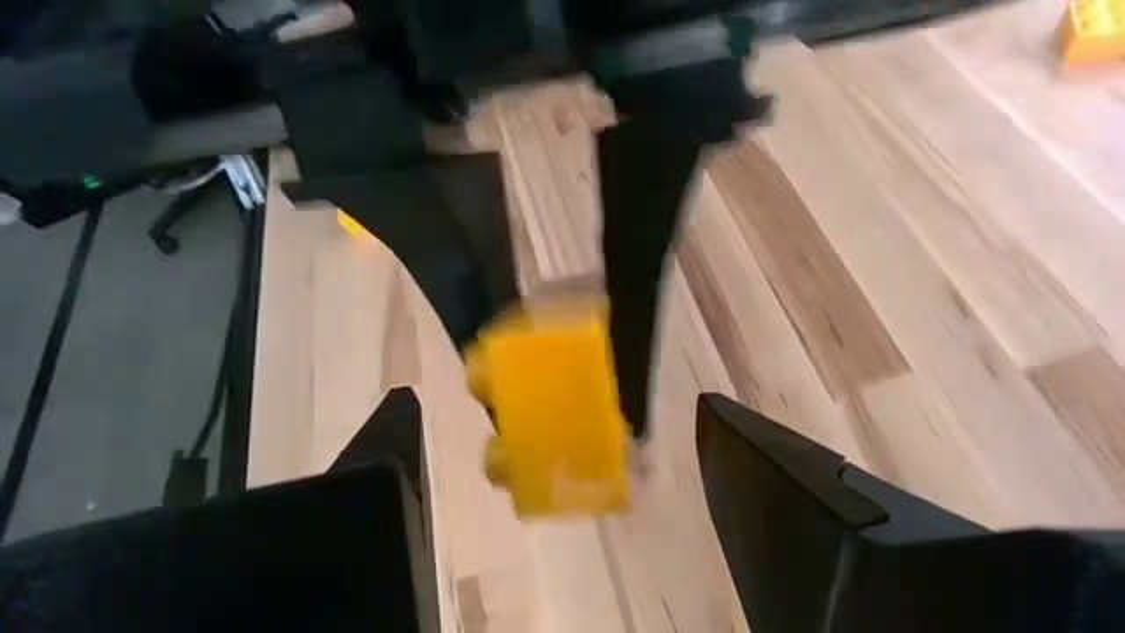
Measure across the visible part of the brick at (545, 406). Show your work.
Actual size: about 2.1 cm
Opposite edges: (492, 415), (617, 395)
Apparent size = sqrt((617 - 492)^2 + (415 - 395)^2) = 127 px
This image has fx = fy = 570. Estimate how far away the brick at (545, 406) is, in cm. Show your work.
Distance = focal length * actual size / apparent size = 570 * 2.1 / 127 = 9.4 cm
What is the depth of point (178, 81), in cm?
10.3
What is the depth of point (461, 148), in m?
0.126
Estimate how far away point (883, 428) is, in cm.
28.5
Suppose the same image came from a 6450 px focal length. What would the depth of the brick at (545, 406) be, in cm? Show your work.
Distance = focal length * actual size / apparent size = 6450 * 2.1 / 127 = 106.7 cm
